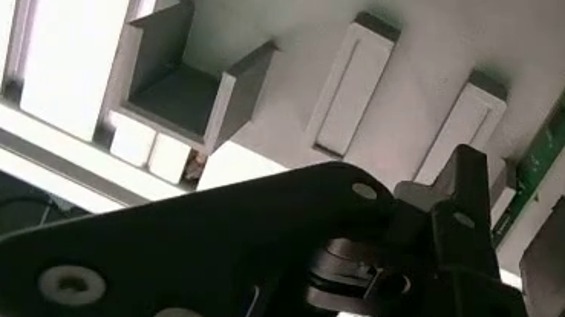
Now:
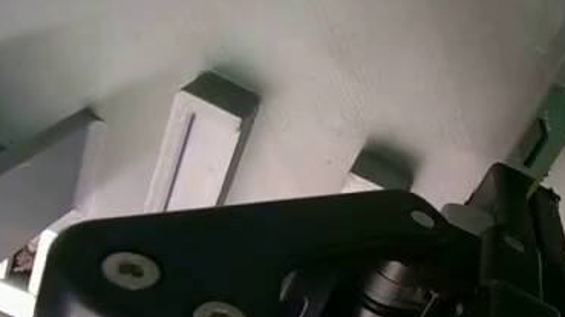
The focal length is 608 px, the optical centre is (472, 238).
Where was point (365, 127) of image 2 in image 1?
[475, 52]
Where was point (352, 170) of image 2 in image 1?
[469, 82]
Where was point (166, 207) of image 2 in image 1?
[326, 115]
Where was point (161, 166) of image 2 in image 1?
[329, 81]
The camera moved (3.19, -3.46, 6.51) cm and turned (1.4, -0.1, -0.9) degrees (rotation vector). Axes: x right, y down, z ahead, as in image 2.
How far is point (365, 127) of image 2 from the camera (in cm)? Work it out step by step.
Match in image 1: (475, 52)
Lens distortion: small
Corrected for the turn = (475, 52) rotated by (-1.4, 0.1, 0.9) degrees = (479, 68)
Parallax in x = 479 - 365 = 114 px
Pixels from centre = 479 - 472 = 7 px
Depth = (focal length * move right - pixels from centre * move ahead) / parallax = (608 * 3.19 - 7 * 6.51) / 114 = (1939.52 - 45.57) / 114 = 1893.95 / 114 = 16.6 cm
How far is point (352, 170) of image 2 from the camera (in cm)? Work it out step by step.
Match in image 1: (469, 82)
Lens distortion: small
Corrected for the turn = (469, 82) rotated by (-1.4, 0.1, 0.9) degrees = (472, 98)
Parallax in x = 472 - 352 = 120 px
Pixels from centre = 472 - 472 = 0 px
Depth = (focal length * move right - pixels from centre * move ahead) / parallax = (608 * 3.19 - 0 * 6.51) / 120 = (1939.52 - 0) / 120 = 1939.52 / 120 = 16.2 cm
